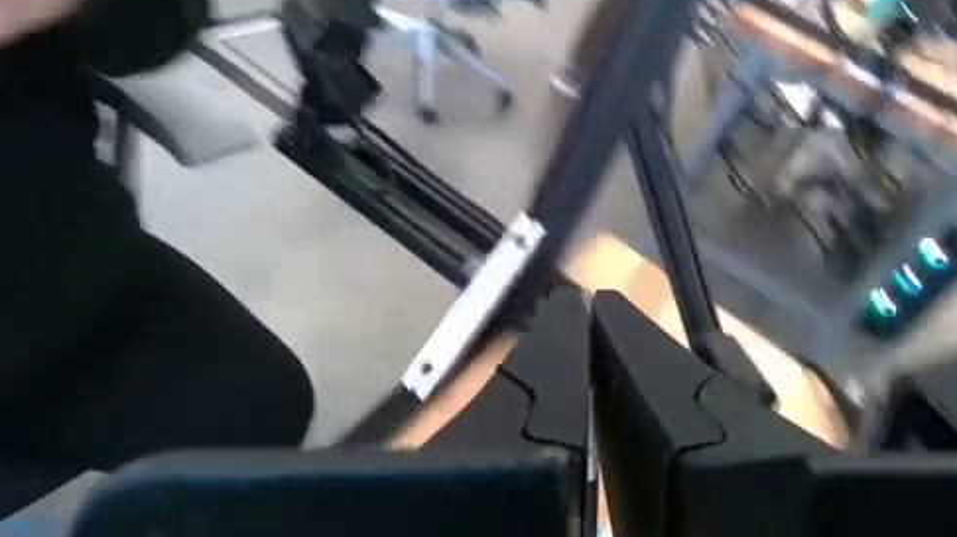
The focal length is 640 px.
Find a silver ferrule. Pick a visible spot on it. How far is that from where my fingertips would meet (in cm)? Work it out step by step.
Where the fingertips would meet: pixel (592, 318), depth ≈ 10.9 cm
Silver ferrule: pixel (475, 303), depth ≈ 47.2 cm
Forward = object depth − fingertip depth = 47.2 − 10.9 = 36.3 cm
Right of the fingertips ≈ -5.1 cm
Down from the fingertips ≈ 5.1 cm
Total distance = √(forward² + right² + down²) = √(36.3² + (-5.1)² + 5.1²) = 37.0 cm
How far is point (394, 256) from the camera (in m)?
1.754
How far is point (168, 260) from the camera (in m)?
0.715
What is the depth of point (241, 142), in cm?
70.7
